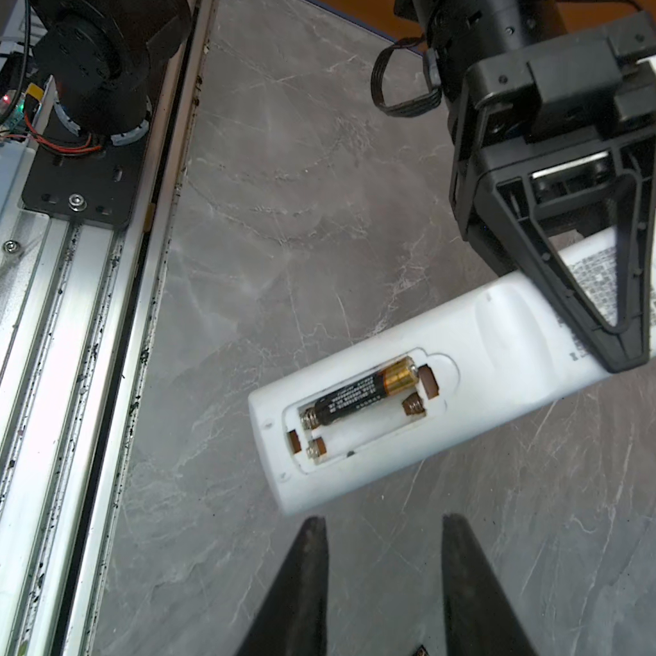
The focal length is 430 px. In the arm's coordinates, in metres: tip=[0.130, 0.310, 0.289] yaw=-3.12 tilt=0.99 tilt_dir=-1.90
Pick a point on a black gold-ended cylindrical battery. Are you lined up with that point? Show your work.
Black gold-ended cylindrical battery: at (388, 381)
Going straight down, the gripper lands at: (214, 516)
Gap right in the image ≈ 0.025 m
Gap up in the image ≈ 0.045 m
Image right, in the arm's axes = (cos(yaw), sin(yaw)) = (cos(-3.12), sin(-3.12)) = (-1.000, -0.022)
Image up, in the arm's axes = (-sin(yaw), cos(yaw)) = (0.022, -1.000)
Move = gap right × image right + gap up × image up = 0.025 × (-1.000, -0.022) + 0.045 × (0.022, -1.000) = (-0.024, -0.046) m
Target = tip + move = (0.130, 0.310) + (-0.024, -0.046) = (0.106, 0.264) m
Length of the move = √((-0.024)² + (-0.046)²) = 0.052 m
Lined up (within 0.02 m)? 0.052 ≥ 0.02, so no
